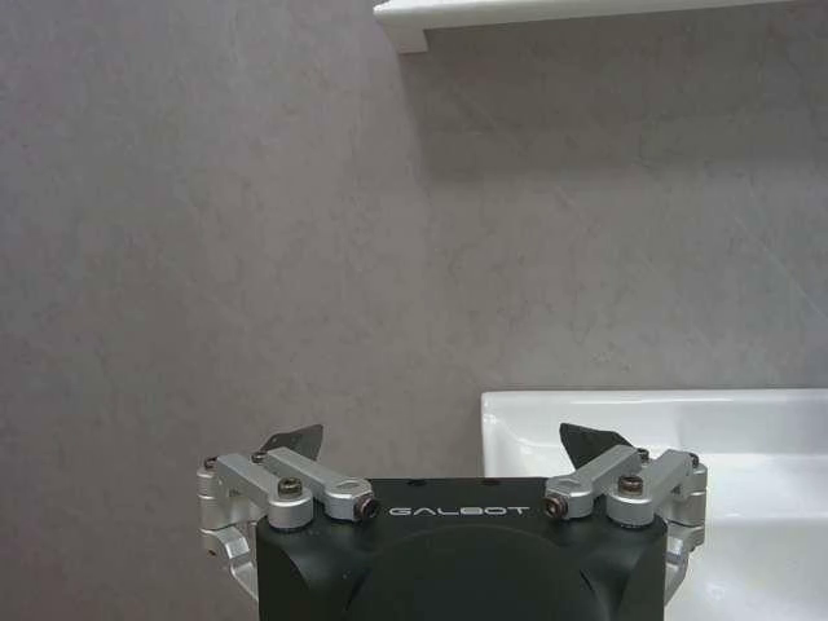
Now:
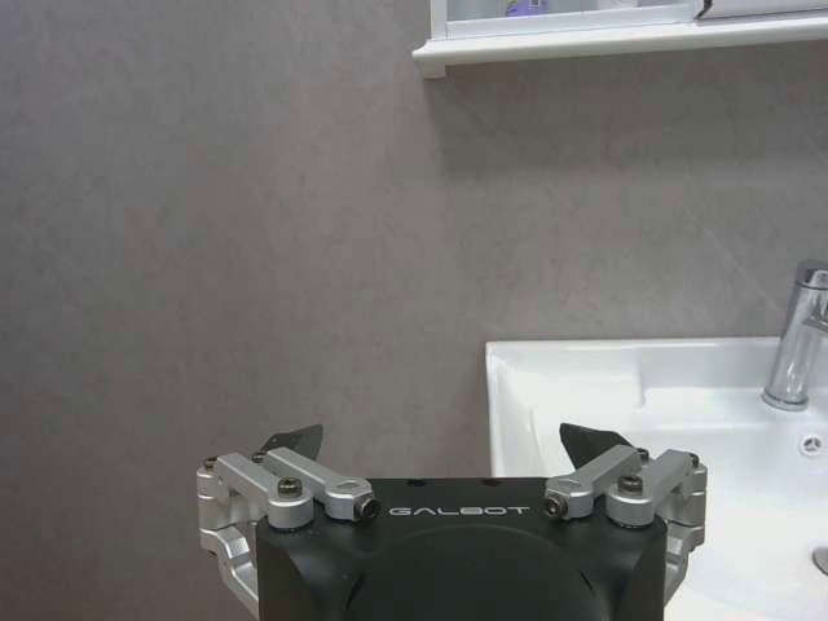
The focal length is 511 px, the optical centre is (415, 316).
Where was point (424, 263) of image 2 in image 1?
[403, 292]
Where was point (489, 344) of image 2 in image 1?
[486, 396]
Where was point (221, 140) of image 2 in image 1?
[143, 135]
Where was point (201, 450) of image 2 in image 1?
[134, 514]
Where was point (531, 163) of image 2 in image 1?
[539, 165]
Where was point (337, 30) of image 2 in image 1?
out of view
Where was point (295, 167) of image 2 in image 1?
[237, 170]
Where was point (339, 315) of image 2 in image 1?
[297, 355]
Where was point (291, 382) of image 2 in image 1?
[240, 435]
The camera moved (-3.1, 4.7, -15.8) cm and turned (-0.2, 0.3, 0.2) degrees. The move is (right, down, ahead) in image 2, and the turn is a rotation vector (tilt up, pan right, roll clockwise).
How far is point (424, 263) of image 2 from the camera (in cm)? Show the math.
In image 1: (403, 292)
Lens distortion: small
Without the rotation = (403, 292) rotated by (0.2, -0.3, -0.2) degrees = (400, 290)
Disparity in y = 290 − 263 = 27 px
Pixels from centre = 290 − 316 = -26 px
Depth = (focal length × move down − pixels from centre × move ahead) ÷ disparity = (511 × 4.7 − (-26) × (-15.8)) ÷ 27 = (2401.7 − 410.8) ÷ 27 = 1990.9 ÷ 27 = 73.7 cm
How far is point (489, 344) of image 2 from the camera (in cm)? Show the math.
In image 1: (486, 396)
Lens distortion: small
Without the rotation = (486, 396) rotated by (0.2, -0.3, -0.2) degrees = (484, 394)
Disparity in y = 394 − 344 = 50 px
Pixels from centre = 394 − 316 = 78 px
Depth = (focal length × move down − pixels from centre × move ahead) ÷ disparity = (511 × 4.7 − 78 × (-15.8)) ÷ 50 = (2401.7 − (-1232.4)) ÷ 50 = 3634.1 ÷ 50 = 72.7 cm
